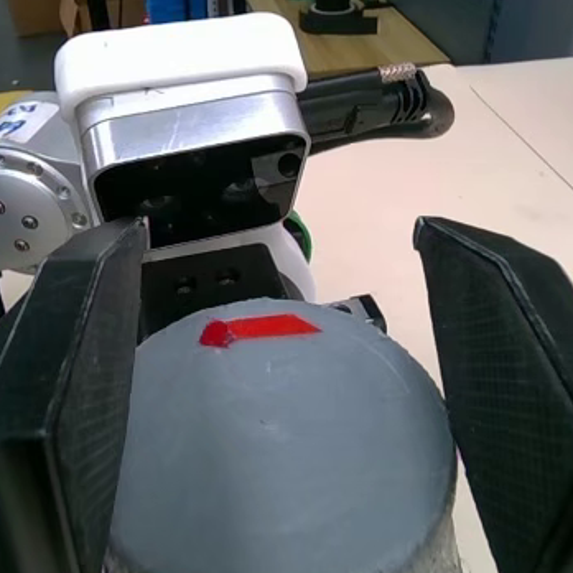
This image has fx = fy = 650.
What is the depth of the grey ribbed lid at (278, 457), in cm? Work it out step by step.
Physical size ≈ 4.2 cm
Endpoints: (124, 457), (455, 457)
Size in the image = 455 − 124 = 331 px
Depth = focal length × physical size ÷ size in the image = 650 × 4.2 ÷ 331 = 8.2 cm
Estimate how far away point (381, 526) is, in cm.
7.4
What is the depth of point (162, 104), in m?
0.12
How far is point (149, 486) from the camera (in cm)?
8.1
